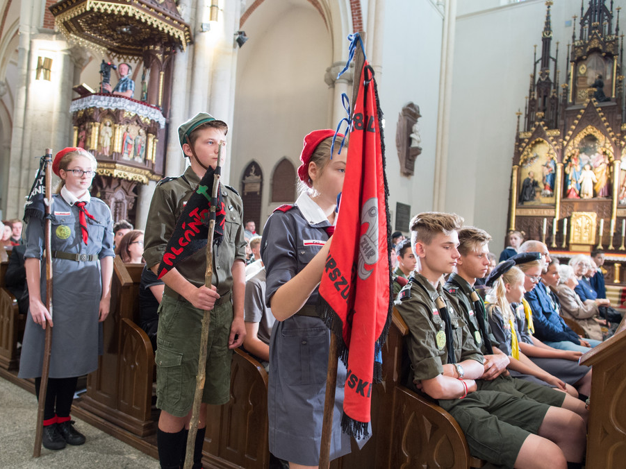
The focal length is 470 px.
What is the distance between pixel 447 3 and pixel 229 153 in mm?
9012

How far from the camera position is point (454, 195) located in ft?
43.7

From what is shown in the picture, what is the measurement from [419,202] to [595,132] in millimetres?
4369

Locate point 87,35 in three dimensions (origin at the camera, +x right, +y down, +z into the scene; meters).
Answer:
(-3.07, -2.71, 6.31)

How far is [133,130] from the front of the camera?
6.11 metres

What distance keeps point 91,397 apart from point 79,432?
1.31 ft

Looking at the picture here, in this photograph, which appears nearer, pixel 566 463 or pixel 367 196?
pixel 367 196

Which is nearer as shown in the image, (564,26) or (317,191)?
(317,191)

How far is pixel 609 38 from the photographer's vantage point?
1160cm

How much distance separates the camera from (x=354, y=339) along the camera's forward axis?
116cm

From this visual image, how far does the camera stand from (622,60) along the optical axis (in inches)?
458

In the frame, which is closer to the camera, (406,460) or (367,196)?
(367,196)

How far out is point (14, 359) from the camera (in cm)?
364

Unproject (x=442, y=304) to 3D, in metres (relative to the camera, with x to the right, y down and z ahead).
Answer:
(0.56, 0.31, 2.05)

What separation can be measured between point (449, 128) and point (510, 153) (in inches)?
72.5

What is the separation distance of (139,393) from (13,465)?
26.0 inches

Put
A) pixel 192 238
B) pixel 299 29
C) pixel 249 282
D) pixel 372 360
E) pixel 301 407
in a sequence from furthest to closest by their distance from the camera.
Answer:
pixel 299 29 > pixel 249 282 > pixel 192 238 > pixel 301 407 > pixel 372 360

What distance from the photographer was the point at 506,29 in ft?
42.6

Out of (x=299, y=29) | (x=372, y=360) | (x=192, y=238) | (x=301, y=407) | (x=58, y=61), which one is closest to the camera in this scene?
(x=372, y=360)

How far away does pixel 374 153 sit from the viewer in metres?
1.17

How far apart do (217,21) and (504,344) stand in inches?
238

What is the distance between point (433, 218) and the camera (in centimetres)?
204

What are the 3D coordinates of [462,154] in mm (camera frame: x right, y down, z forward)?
(4207, -2266, 13336)
